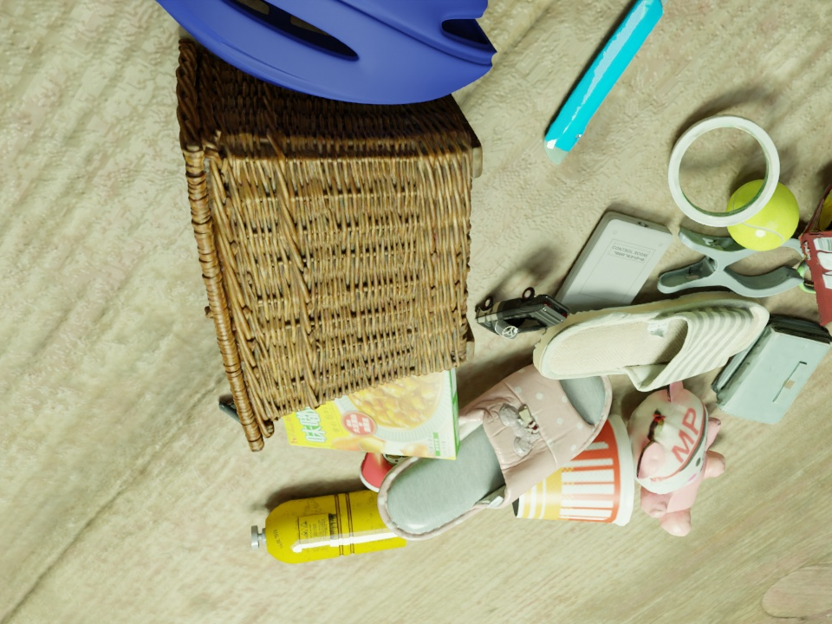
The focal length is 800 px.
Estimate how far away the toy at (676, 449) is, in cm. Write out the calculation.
Edge pixels: (662, 388), (687, 534)
Physical size ≈ 17.5 cm
Size in pixels = √((687 - 662)² + (534 - 388)²) = 148 px
Distance from the camera = focal length × physical size / size in pixels = 800 × 17.5 / 148 = 94.6 cm
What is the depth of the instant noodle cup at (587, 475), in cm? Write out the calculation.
Edge pixels: (515, 516), (623, 421)
Physical size ≈ 16.3 cm
Size in pixels = √((623 - 515)² + (516 - 421)²) = 144 px
Distance from the camera = focal length × physical size / size in pixels = 800 × 16.3 / 144 = 90.6 cm
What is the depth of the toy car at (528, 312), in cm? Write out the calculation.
Edge pixels: (477, 323), (561, 303)
Physical size ≈ 8.1 cm
Size in pixels = √((561 - 477)² + (323 - 303)²) = 86 px
Distance from the camera = focal length × physical size / size in pixels = 800 × 8.1 / 86 = 75.3 cm
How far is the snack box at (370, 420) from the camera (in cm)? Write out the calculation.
Edge pixels: (282, 417), (457, 417)
Physical size ≈ 16.3 cm
Size in pixels = 457 - 282 = 175 px
Distance from the camera = focal length × physical size / size in pixels = 800 × 16.3 / 175 = 74.5 cm
